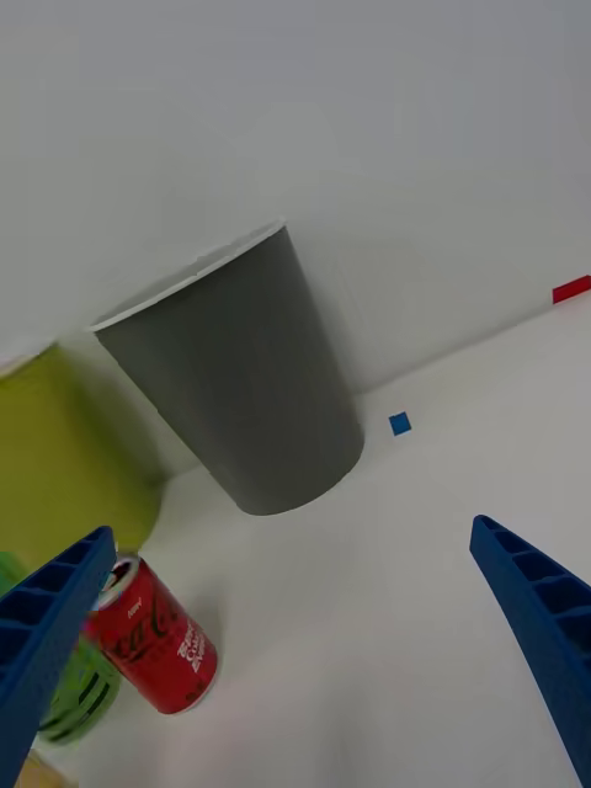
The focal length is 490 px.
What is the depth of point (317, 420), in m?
0.439
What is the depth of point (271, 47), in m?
0.458
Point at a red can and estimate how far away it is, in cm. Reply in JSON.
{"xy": [154, 635], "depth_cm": 28.6}
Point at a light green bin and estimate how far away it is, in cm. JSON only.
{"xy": [56, 462], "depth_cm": 46.2}
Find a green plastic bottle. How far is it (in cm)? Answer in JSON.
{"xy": [68, 704], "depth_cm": 33.0}
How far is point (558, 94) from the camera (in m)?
0.479
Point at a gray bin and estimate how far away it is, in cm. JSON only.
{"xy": [240, 384], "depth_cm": 39.9}
